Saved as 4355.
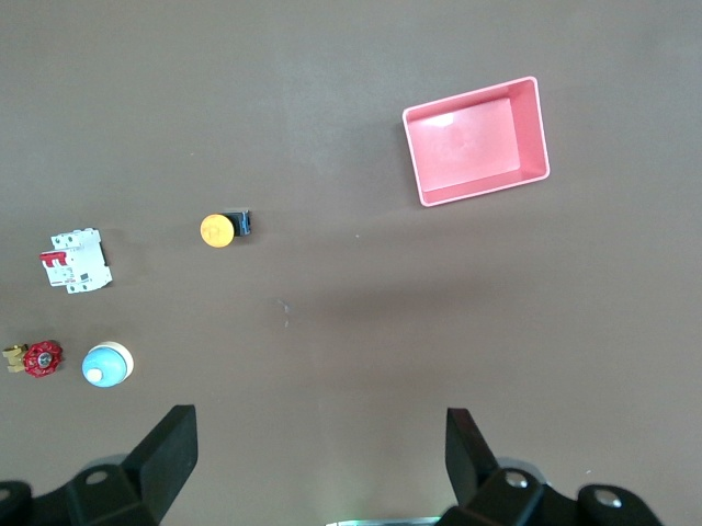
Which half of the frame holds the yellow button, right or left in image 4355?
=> left
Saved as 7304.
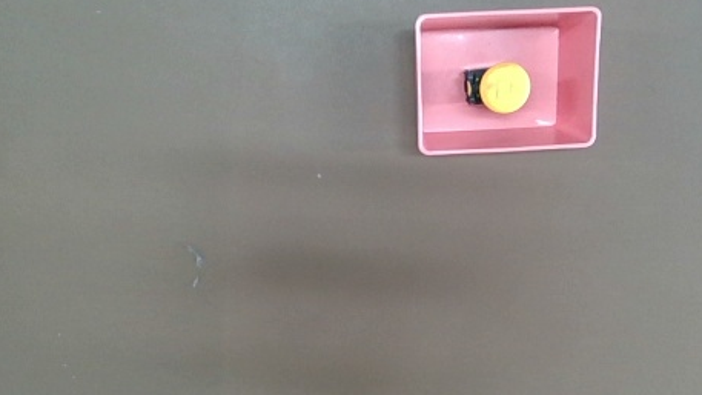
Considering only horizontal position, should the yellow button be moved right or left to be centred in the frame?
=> left
